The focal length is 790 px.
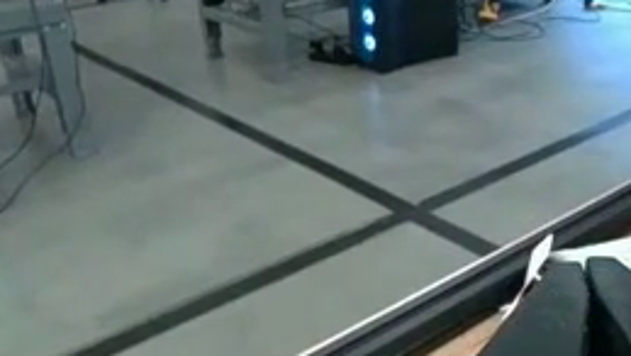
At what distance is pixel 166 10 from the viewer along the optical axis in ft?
16.63

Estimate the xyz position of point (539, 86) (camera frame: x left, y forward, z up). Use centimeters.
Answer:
(-95.8, 328.2, 39.2)

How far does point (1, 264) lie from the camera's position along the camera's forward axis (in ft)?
7.92

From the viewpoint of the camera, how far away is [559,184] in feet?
8.02

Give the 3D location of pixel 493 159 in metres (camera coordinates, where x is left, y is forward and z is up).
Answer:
(-0.609, 2.658, 0.061)

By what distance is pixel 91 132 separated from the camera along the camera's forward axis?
130.08 inches

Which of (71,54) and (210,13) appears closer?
(71,54)

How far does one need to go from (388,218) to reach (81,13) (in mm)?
3375

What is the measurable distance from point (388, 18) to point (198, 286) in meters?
1.79

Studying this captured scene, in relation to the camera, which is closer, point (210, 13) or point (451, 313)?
point (451, 313)

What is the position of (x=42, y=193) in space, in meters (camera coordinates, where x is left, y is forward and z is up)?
(0.847, 2.819, -0.049)

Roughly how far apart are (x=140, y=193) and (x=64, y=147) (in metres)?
0.60

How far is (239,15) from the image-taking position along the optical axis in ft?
12.63

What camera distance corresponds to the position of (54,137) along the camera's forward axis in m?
3.29

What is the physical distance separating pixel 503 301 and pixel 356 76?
10.728 ft

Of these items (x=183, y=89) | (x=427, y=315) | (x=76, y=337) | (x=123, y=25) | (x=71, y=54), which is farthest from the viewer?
(x=123, y=25)

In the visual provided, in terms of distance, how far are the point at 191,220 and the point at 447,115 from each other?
110.5 centimetres

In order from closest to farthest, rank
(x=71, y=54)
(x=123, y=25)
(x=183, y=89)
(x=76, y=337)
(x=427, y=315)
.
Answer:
1. (x=427, y=315)
2. (x=76, y=337)
3. (x=71, y=54)
4. (x=183, y=89)
5. (x=123, y=25)

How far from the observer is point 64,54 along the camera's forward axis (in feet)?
10.09

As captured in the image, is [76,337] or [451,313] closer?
[451,313]

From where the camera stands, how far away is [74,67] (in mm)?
3121

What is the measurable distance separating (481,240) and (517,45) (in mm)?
1957

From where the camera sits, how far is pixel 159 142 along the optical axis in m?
3.15
